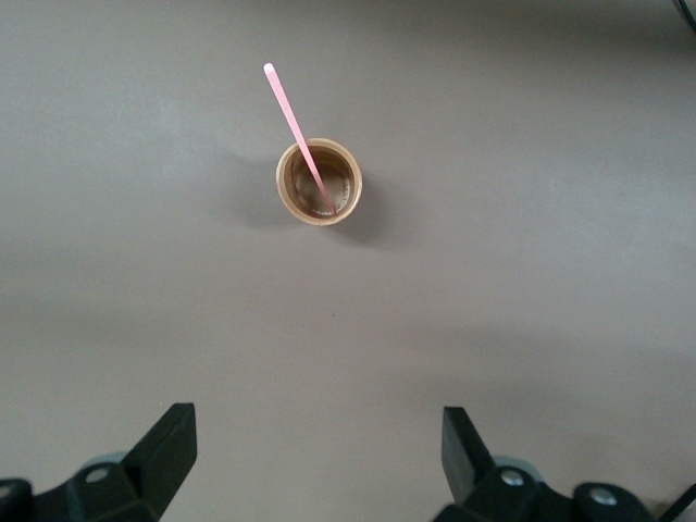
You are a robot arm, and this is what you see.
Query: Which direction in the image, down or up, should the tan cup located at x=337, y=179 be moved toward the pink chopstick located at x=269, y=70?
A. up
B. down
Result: A. up
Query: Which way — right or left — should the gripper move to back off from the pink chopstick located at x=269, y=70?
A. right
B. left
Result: A. right
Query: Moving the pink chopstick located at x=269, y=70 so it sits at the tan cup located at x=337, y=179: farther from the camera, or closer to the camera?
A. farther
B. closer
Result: A. farther
